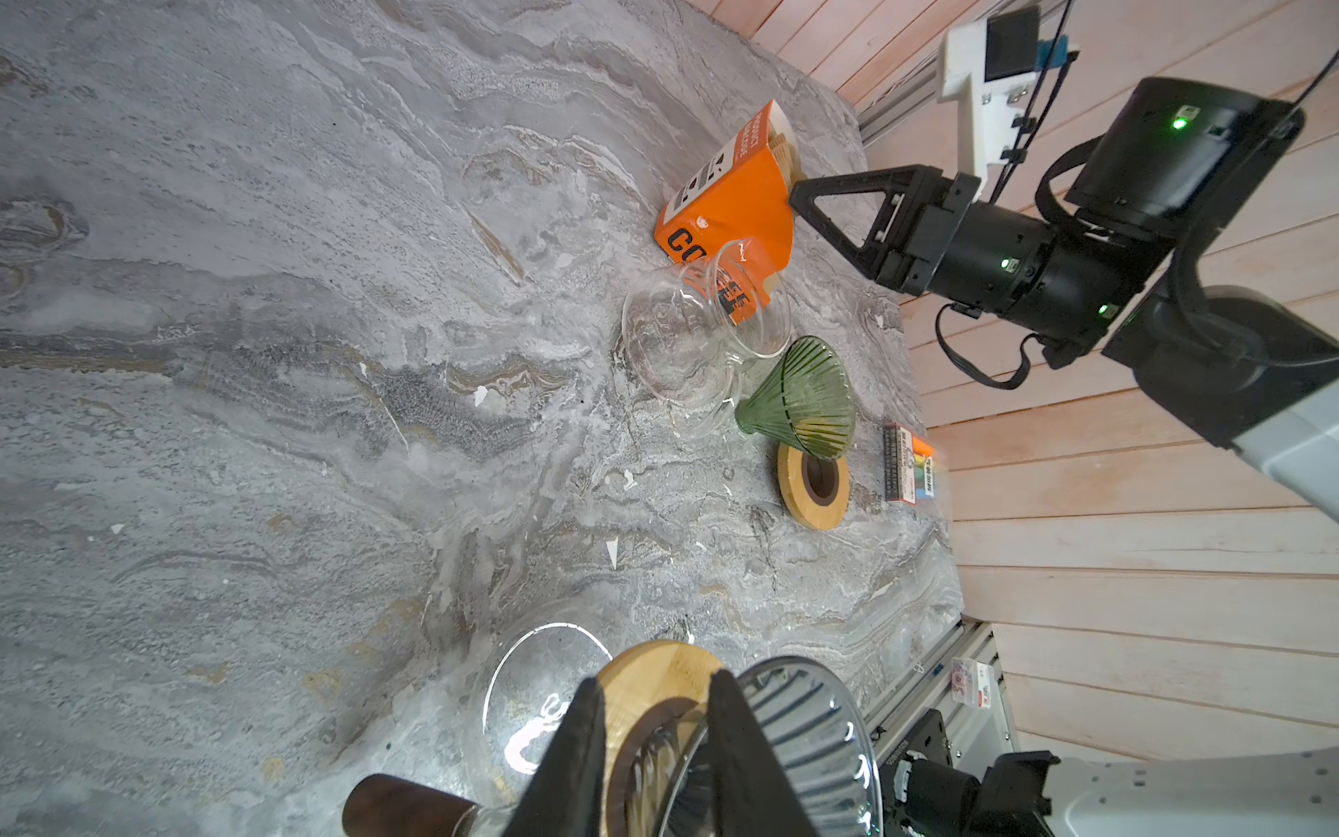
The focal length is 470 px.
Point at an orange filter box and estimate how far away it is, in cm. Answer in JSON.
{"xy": [727, 204], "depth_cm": 35.4}
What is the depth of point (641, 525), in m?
0.347
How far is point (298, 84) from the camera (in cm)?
25.7
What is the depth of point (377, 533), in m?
0.246
